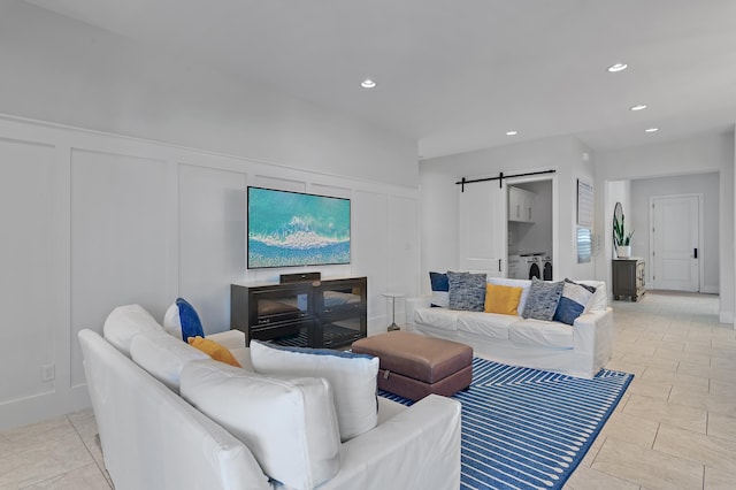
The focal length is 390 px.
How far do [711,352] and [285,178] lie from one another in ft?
16.5

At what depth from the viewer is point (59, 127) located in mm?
2744

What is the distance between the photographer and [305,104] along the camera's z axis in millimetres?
4398

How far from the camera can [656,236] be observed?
950cm

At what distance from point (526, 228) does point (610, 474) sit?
6802mm

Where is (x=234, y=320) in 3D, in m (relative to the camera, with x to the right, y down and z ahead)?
(-1.26, 0.71, 3.66)

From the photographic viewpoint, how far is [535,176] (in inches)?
243

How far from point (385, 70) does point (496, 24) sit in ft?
3.60

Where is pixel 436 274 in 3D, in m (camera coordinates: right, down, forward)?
(0.85, 0.36, 4.82)

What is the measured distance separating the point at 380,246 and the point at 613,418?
325 cm

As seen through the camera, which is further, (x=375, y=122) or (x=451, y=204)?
(x=451, y=204)

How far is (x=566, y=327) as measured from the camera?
363cm

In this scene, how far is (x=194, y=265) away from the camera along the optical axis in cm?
347

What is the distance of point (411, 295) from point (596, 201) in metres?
3.95

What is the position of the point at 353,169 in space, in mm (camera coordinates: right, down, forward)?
(-185, -967, 4980)

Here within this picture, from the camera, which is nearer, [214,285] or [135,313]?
[135,313]

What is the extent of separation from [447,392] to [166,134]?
10.2 feet

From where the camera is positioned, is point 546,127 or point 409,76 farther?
point 546,127

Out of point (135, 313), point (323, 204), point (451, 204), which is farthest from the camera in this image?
point (451, 204)

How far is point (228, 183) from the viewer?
3.71 m

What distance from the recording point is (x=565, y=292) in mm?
3838

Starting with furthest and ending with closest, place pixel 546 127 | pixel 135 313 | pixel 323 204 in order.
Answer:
pixel 546 127 → pixel 323 204 → pixel 135 313

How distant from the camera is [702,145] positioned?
6.06m
